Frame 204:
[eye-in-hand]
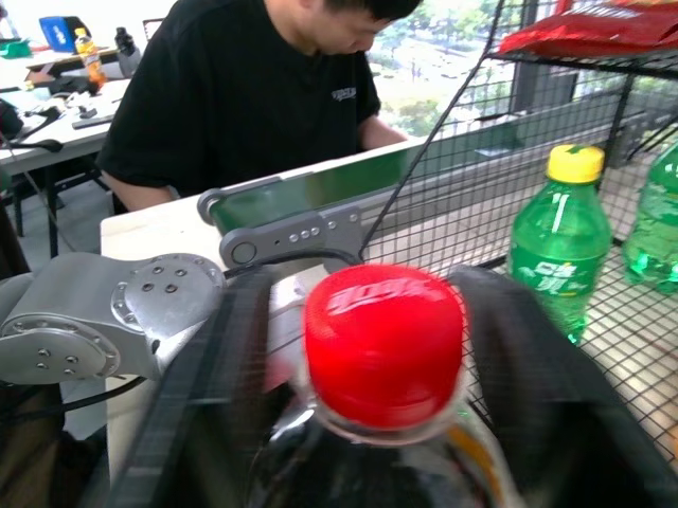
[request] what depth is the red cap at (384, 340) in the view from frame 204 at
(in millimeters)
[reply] 70mm
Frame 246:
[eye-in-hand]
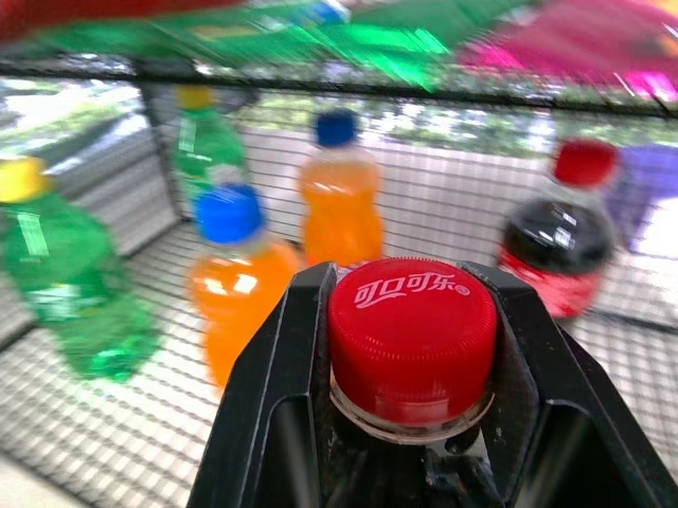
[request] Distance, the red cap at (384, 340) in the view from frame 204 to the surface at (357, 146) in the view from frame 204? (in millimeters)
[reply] 944mm
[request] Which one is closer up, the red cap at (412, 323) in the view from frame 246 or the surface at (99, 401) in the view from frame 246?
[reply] The red cap at (412, 323) in the view from frame 246
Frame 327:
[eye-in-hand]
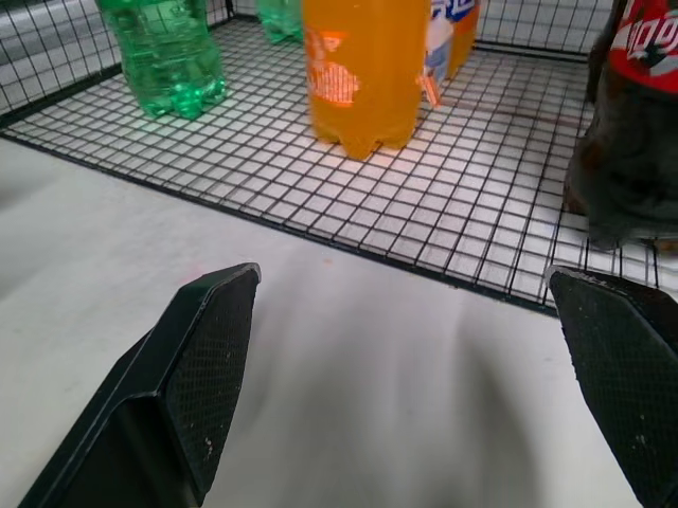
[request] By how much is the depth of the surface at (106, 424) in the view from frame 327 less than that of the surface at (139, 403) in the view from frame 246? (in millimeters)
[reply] 239mm
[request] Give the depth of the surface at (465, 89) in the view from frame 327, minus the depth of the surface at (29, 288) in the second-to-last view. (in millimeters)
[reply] 60mm
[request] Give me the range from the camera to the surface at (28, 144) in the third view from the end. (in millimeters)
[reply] 1005mm
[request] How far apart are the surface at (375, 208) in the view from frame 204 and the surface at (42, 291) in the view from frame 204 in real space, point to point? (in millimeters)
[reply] 288mm
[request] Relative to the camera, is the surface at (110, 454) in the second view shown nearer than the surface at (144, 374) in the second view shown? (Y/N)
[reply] Y
